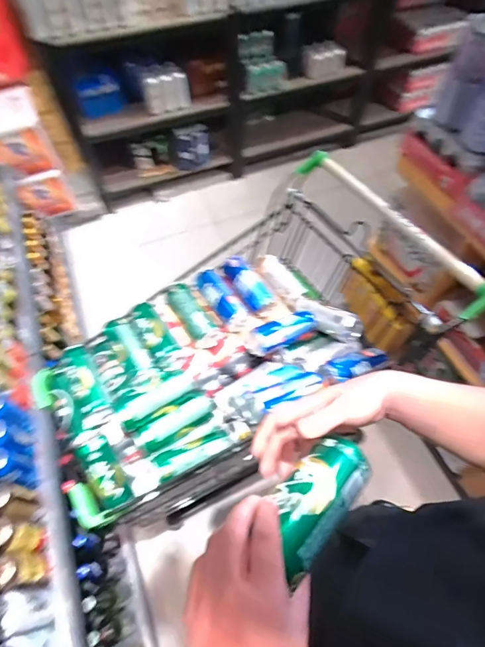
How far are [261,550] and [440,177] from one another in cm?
106.9

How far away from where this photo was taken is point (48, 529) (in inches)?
33.85

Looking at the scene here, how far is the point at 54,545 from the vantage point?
84.4 cm

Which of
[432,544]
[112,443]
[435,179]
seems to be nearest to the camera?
[432,544]

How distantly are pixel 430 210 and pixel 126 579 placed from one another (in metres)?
1.402

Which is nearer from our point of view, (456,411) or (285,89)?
(456,411)

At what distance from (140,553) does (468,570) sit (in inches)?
50.71

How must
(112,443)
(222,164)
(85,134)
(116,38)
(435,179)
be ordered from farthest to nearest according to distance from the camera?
(222,164)
(85,134)
(116,38)
(435,179)
(112,443)

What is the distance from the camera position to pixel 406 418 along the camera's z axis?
1.444 ft

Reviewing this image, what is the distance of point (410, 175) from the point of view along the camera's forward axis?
1.196 metres

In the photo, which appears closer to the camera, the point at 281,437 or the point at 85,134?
the point at 281,437

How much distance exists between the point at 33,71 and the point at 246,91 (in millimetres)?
1052

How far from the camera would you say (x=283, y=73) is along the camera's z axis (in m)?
2.079

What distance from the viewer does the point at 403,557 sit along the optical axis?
13.44 inches

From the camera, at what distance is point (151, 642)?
110.3 centimetres

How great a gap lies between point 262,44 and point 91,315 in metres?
1.815

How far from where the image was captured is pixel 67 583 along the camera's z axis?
825 millimetres

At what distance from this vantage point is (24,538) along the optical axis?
0.751 meters

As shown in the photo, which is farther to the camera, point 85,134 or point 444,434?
point 85,134

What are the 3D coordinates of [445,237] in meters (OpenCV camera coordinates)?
(0.580, -0.245, 1.088)

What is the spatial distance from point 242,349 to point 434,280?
0.785m

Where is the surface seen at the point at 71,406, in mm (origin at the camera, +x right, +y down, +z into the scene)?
(-358, 173, 796)

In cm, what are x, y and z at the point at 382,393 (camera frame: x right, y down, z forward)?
(15.6, 7.8, 42.5)
